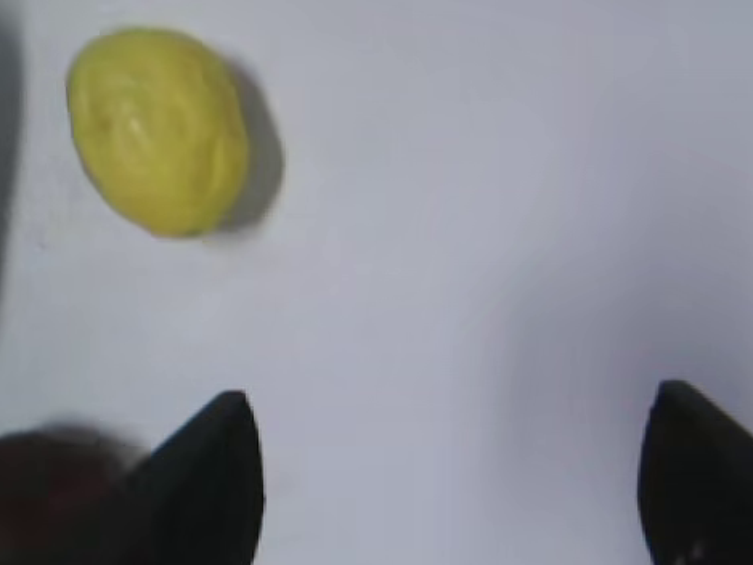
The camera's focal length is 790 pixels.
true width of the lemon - 61 mm
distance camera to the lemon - 282 mm
